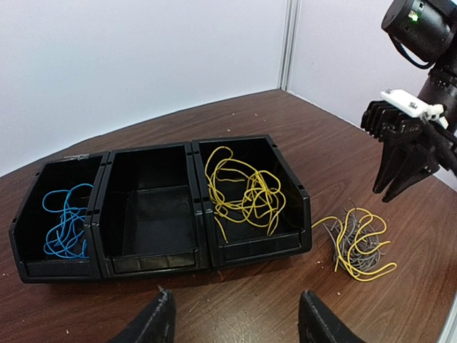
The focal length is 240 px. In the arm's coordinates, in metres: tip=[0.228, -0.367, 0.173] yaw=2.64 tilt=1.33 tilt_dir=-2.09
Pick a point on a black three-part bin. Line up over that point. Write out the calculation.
Black three-part bin: pixel (150, 224)
Going straight down, the gripper lands: below the image
Error right in the image: about -0.113 m
Error up in the image: about 0.170 m
Image right, in the arm's axes = (cos(yaw), sin(yaw)) = (cos(2.64), sin(2.64)) = (-0.877, 0.481)
Image up, in the arm's axes = (-sin(yaw), cos(yaw)) = (-0.481, -0.877)
Move = error right * image right + error up * image up = -0.113 * (-0.877, 0.481) + 0.170 * (-0.481, -0.877) = (0.017, -0.203) m
Goal = tip + move = (0.228, -0.367) + (0.017, -0.203) = (0.245, -0.570) m
Distance to move = sqrt(0.017^2 + (-0.203)^2) = 0.204 m
Lined up before the move (within 0.02 m)? 0.204 >= 0.02, so no
